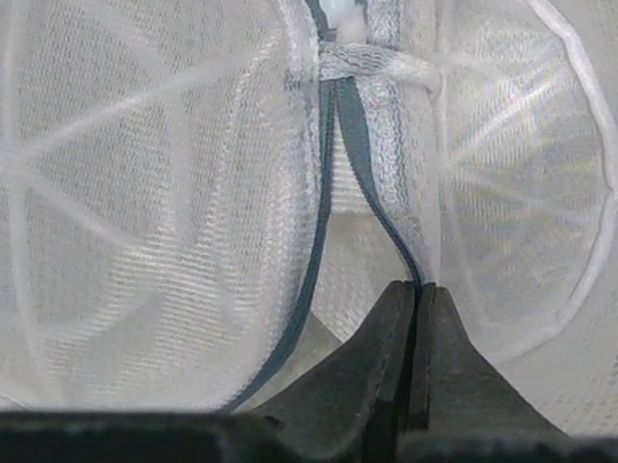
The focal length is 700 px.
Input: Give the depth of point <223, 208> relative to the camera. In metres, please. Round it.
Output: approximately 0.17 m
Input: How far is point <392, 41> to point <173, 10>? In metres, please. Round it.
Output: approximately 0.05 m
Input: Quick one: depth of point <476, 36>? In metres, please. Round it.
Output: approximately 0.23 m
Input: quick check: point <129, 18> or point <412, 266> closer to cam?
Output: point <412, 266>
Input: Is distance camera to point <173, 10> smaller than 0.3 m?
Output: yes
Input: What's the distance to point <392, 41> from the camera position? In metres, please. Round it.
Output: approximately 0.15 m
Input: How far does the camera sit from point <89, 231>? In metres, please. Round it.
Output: approximately 0.19 m
